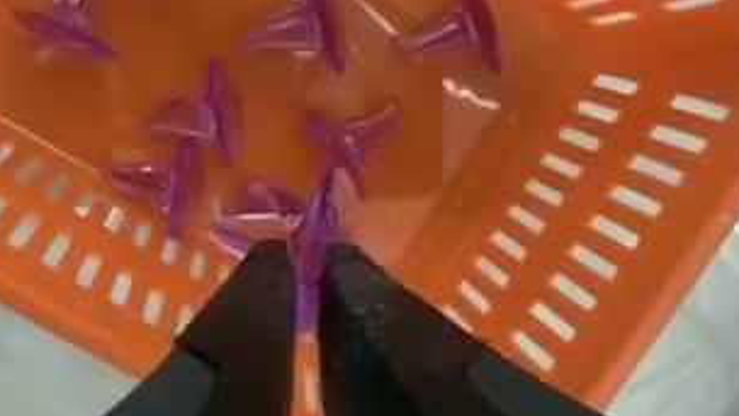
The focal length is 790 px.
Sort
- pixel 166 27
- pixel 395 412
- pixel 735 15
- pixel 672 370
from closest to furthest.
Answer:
pixel 395 412
pixel 735 15
pixel 166 27
pixel 672 370

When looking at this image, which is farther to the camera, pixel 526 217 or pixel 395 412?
pixel 526 217

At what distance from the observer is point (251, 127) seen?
0.18 metres

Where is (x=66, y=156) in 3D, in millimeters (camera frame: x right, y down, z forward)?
(-69, -12, 173)

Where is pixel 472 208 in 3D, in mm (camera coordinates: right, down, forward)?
(23, 0, 195)

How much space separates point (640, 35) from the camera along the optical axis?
176mm

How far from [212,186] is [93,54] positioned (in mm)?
40

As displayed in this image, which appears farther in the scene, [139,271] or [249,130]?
[249,130]

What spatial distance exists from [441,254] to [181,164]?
2.59 inches

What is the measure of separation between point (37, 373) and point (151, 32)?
8.7cm

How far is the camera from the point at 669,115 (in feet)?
0.55

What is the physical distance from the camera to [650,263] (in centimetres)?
15.3

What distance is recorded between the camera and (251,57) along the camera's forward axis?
176 mm

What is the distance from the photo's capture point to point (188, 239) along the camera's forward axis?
18.1cm

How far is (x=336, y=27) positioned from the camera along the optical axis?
0.18 metres

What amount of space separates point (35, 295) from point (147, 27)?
0.07 metres

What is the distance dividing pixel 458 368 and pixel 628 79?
12.3 centimetres

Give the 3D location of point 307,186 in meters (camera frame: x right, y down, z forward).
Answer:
(-0.015, -0.005, 0.186)

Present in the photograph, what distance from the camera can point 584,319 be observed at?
0.524ft

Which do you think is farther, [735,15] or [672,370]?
[672,370]

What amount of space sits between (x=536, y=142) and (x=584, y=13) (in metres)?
0.03

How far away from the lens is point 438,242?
19.6 cm

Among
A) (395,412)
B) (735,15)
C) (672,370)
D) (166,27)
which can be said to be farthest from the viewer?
(672,370)
